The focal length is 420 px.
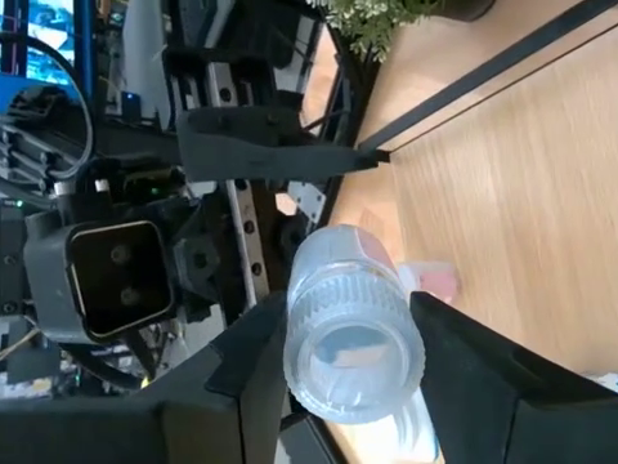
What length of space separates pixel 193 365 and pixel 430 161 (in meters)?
0.281

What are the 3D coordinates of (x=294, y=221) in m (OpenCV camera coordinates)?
(-0.008, -0.006, 0.216)

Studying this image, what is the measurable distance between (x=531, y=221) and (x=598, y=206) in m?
0.038

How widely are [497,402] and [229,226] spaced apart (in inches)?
5.98

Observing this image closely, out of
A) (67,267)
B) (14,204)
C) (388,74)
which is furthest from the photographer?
(388,74)

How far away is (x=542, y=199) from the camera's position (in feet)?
0.793

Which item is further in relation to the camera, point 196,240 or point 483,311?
point 483,311

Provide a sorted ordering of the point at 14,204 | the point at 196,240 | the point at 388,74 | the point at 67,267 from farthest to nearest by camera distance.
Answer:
the point at 388,74 > the point at 14,204 > the point at 196,240 > the point at 67,267

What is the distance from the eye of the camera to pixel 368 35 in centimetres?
41.7

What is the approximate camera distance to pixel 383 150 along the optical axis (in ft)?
1.123

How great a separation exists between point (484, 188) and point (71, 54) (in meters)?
1.296

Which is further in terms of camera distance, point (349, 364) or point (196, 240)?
point (196, 240)

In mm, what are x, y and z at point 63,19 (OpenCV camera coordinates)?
(-698, -603, 1197)

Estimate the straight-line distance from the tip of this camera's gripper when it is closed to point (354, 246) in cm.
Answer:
2.0

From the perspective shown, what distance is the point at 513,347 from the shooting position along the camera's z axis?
0.233 feet

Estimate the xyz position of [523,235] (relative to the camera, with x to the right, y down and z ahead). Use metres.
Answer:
(0.132, 0.002, 0.251)

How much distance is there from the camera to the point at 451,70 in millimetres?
475

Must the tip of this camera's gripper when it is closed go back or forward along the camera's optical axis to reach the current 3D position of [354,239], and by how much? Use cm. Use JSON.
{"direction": "forward", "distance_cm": 2.0}

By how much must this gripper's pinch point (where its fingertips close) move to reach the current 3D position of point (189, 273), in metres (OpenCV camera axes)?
(-0.066, -0.001, 0.077)

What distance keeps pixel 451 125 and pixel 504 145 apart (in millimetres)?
46

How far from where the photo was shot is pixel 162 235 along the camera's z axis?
19.3cm

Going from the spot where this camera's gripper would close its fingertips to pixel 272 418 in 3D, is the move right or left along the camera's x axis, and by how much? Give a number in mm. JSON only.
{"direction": "left", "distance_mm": 20}

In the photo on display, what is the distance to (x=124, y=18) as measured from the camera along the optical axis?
57.73 inches

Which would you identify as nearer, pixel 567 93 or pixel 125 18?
pixel 567 93

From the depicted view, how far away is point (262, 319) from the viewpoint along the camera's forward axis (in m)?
0.085

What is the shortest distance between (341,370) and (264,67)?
6.54 inches

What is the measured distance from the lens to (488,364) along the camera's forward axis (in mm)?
66
